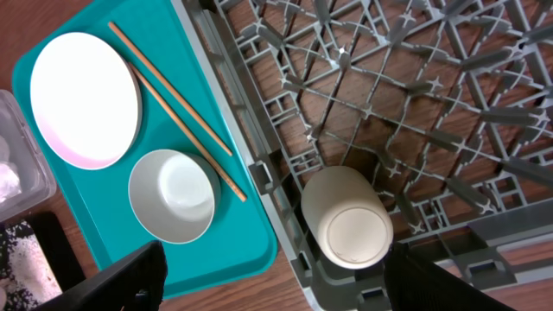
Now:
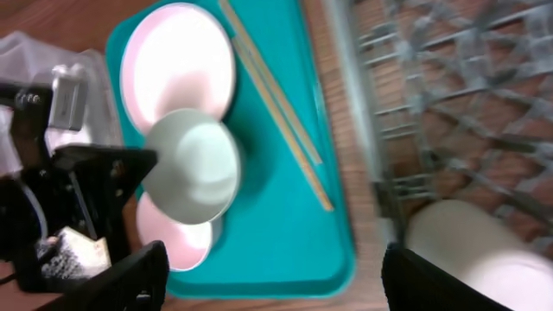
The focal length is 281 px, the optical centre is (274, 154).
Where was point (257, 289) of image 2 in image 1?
[204, 281]
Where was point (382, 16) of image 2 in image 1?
[253, 18]
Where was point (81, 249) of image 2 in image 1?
[34, 286]
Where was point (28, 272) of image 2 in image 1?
out of view
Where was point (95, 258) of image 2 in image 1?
[51, 289]
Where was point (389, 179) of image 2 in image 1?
[286, 159]
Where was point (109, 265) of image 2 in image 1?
[63, 293]
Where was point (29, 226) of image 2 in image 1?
moved
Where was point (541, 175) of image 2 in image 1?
[398, 132]
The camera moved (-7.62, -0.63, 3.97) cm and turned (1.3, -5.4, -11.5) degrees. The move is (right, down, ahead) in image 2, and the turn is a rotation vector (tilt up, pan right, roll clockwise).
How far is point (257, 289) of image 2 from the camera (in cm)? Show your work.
Match in image 1: (204, 281)
Lens distortion: small
Corrected for the turn = (204, 281) rotated by (-1.3, 5.4, 11.5) degrees = (207, 272)
Parallax in x = 207 − 257 = -50 px
Pixels from centre = 207 − 274 = -67 px
Depth = (focal length × move right − pixels from centre × move ahead) / parallax = (281 × (-7.62) − (-67) × 3.97) / (-50) = (-2141.22 − (-265.99)) / (-50) = -1875.23 / (-50) = 37.5 cm
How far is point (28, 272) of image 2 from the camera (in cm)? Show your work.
Match in image 1: out of view, so can't triangulate
Depth by eye ≈ 54.1 cm
